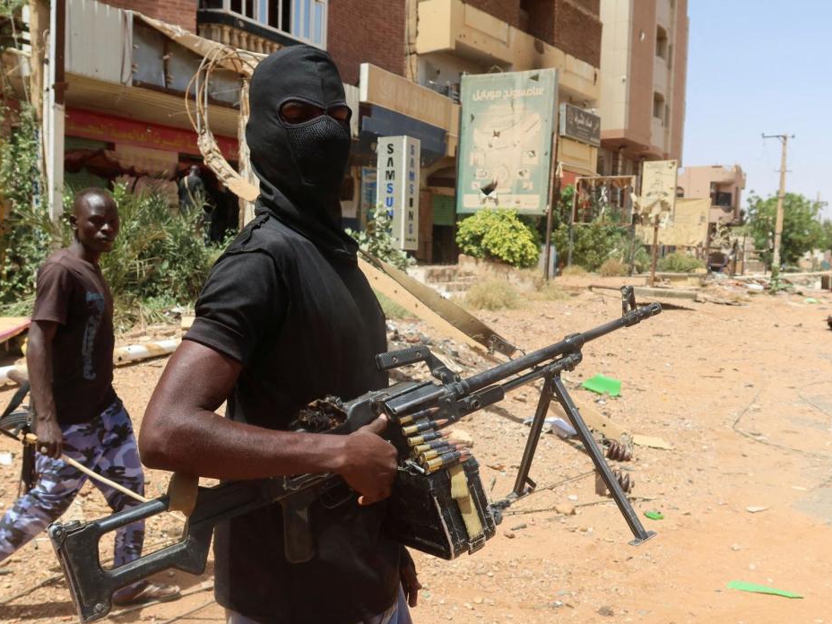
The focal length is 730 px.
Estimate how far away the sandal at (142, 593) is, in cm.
356.2
